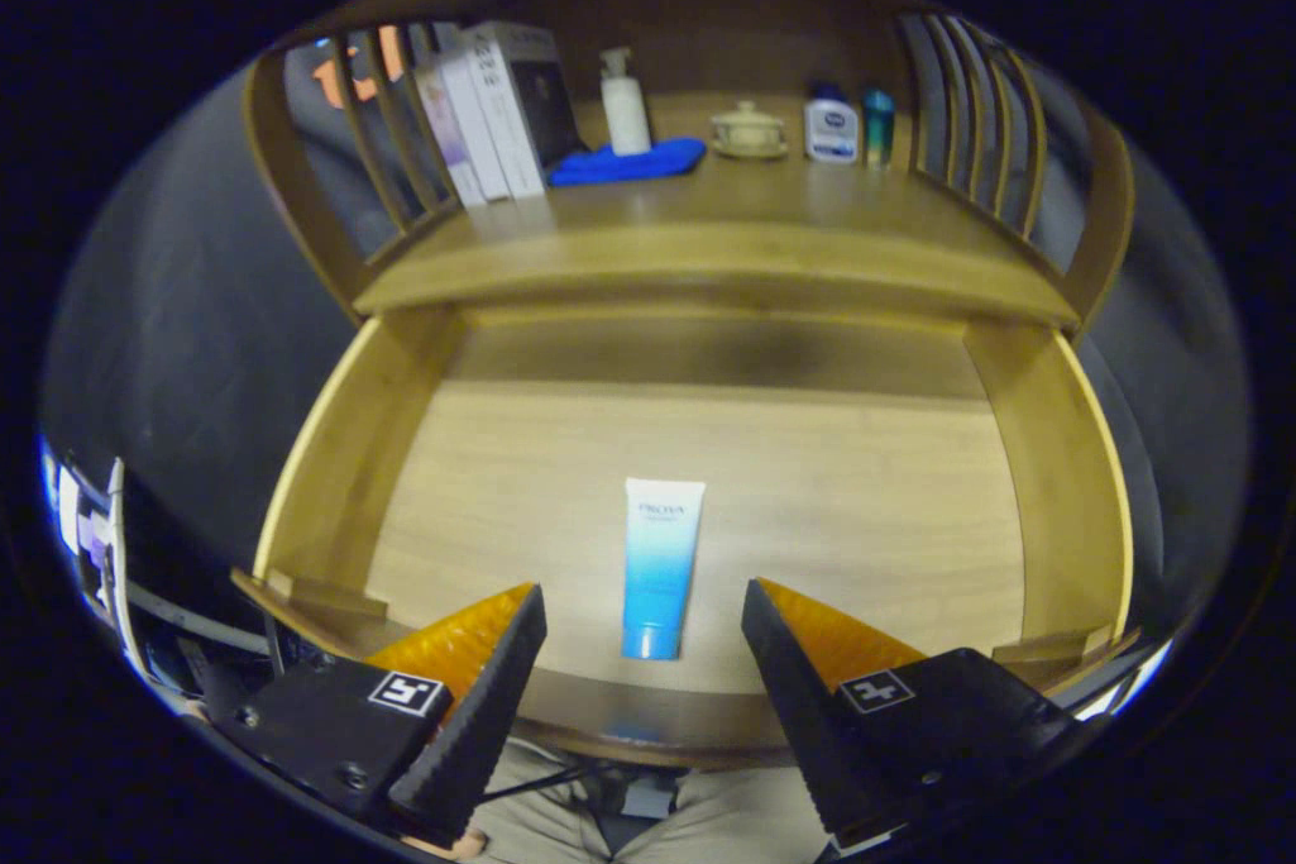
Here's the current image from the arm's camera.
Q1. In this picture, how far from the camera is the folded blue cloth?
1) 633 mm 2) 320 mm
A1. 2

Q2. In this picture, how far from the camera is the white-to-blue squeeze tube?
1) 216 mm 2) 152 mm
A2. 1

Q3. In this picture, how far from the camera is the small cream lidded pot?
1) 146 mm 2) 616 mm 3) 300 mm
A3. 3

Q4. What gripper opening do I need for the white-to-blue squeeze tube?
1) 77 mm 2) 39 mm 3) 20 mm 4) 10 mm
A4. 2

